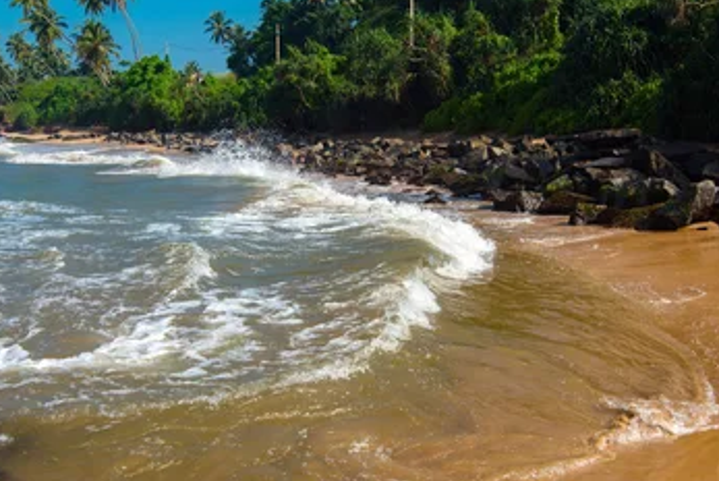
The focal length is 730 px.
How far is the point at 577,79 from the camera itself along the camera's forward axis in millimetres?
30631

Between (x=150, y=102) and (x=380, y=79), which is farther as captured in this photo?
(x=150, y=102)

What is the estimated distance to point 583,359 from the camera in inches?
250

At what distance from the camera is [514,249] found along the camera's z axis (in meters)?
11.9

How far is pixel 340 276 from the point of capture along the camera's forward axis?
984cm

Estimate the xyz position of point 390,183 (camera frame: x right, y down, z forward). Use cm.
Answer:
(102, -186, 2387)

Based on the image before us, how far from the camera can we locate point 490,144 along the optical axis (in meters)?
28.9

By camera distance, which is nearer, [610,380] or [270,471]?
[270,471]

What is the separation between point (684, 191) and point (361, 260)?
22.2 ft

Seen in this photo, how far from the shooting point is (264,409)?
206 inches

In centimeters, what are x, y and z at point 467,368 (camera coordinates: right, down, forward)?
(91, 107, 617)

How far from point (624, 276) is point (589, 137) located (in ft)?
44.9

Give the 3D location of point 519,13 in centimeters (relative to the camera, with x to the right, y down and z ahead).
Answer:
(978, -1389, 4459)

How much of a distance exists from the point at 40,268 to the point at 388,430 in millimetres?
7565

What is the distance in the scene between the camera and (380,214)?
615 inches

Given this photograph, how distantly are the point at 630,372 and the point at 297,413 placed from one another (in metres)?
2.81

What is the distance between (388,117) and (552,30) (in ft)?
34.5

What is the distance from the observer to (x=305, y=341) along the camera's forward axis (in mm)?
6956

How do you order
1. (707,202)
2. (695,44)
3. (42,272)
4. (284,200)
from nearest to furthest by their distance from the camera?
(42,272) → (707,202) → (284,200) → (695,44)

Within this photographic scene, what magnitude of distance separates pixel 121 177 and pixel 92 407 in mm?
25497

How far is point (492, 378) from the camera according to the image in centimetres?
593

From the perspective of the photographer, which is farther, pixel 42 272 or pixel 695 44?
pixel 695 44

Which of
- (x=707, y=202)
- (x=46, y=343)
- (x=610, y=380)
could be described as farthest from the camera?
(x=707, y=202)
